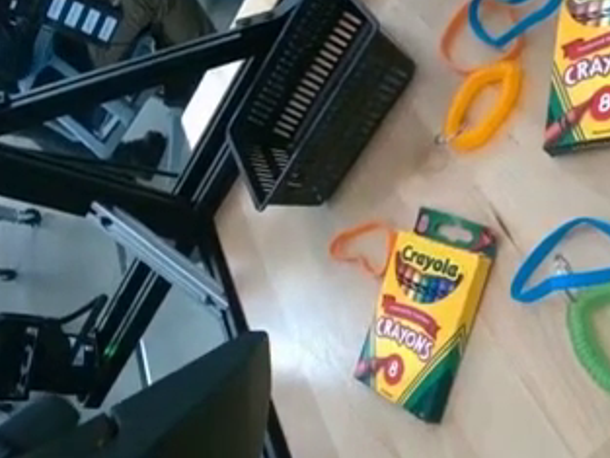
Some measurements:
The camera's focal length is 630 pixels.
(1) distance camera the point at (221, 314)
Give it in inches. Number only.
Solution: 23.0
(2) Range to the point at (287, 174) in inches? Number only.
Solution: 17.6
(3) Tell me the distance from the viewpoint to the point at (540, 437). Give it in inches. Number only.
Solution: 11.4
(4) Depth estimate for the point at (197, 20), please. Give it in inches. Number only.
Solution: 79.6
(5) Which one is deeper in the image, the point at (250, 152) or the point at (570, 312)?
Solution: point at (250, 152)
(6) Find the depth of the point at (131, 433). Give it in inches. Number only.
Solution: 2.8
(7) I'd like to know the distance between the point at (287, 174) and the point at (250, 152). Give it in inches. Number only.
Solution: 3.3
